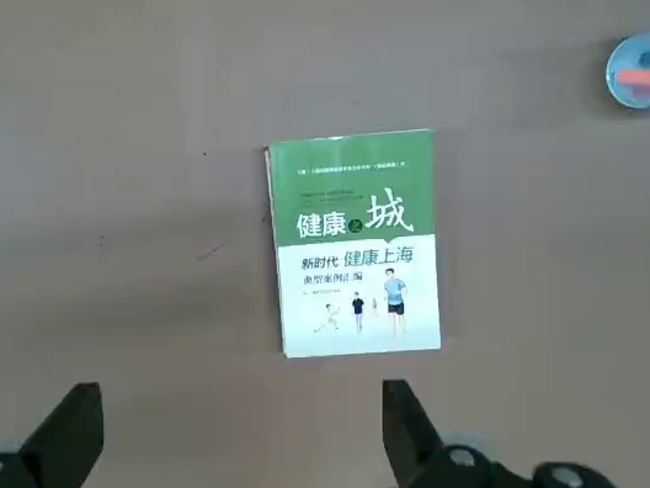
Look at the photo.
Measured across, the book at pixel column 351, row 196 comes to 17.3 centimetres.
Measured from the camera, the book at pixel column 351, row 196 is 51.1 centimetres away.
